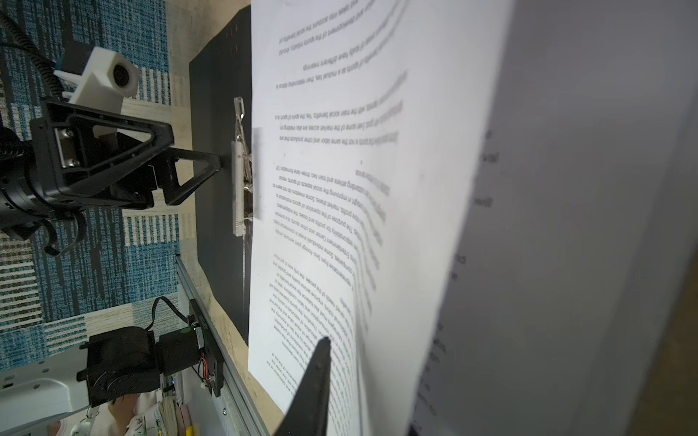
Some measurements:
Are the camera and pixel (x=284, y=184) separated by more than 0.09 m? Return a boolean. True
Depth-wise, which is further back, pixel (x=533, y=385) or pixel (x=305, y=282)? Pixel (x=305, y=282)
What's the as-the-crow-flies distance from pixel (x=284, y=184) to pixel (x=68, y=343)? Roughly is fine. Roughly 0.78 m
which one is more distant pixel (x=622, y=348) or pixel (x=68, y=343) Pixel (x=68, y=343)
how far is it pixel (x=533, y=385) to pixel (x=305, y=282)
Roughly is fine. Roughly 0.13 m
Which is closer: pixel (x=632, y=413), pixel (x=146, y=218)? Pixel (x=632, y=413)
